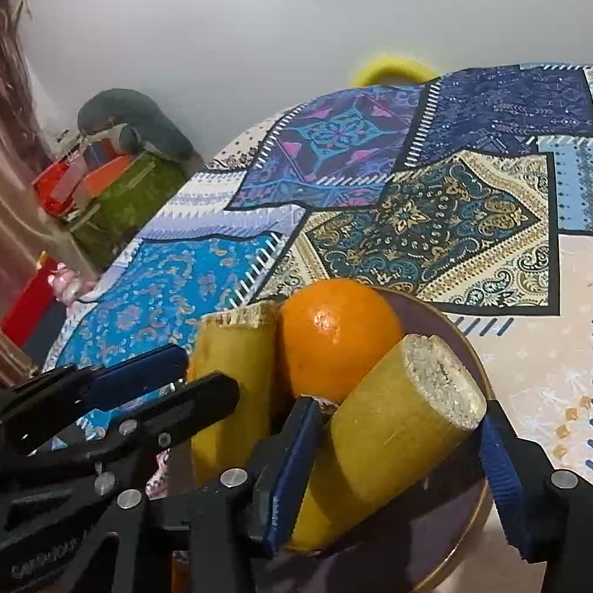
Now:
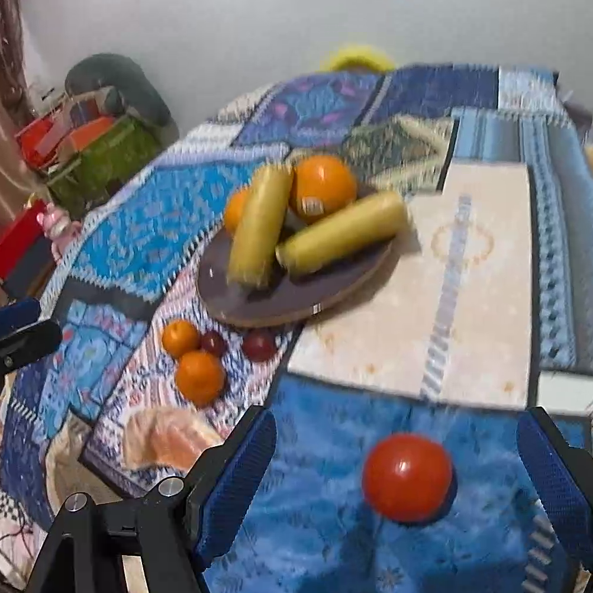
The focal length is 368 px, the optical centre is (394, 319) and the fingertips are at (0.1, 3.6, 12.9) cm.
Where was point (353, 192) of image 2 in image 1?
[393, 337]
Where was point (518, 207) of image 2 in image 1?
out of view
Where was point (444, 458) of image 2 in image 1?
out of view
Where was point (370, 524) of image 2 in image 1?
out of view
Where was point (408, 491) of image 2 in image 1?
out of view
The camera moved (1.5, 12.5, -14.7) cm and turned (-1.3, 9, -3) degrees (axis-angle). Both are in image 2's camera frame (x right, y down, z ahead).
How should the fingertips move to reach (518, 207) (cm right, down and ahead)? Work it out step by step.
Match in image 1: out of view, so can't triangulate
Estimated depth ≈ 32.0 cm
Right of the camera ≈ 11.7 cm
Down from the camera ≈ -10.6 cm
From the fingertips = (right, down, depth) - fingertips = (11.7, -10.6, 32.0) - (0.1, 3.6, 12.9) = (11.6, -14.2, 19.1) cm
Would the fingertips close on that exact spot? no
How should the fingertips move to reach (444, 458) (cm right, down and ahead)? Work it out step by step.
Match in image 1: out of view, so can't triangulate
Estimated depth ≈ 17.3 cm
Right of the camera ≈ 2.5 cm
Down from the camera ≈ 6.9 cm
From the fingertips = (right, down, depth) - fingertips = (2.5, 6.9, 17.3) - (0.1, 3.6, 12.9) = (2.4, 3.3, 4.4) cm
Would the fingertips close on that exact spot? no
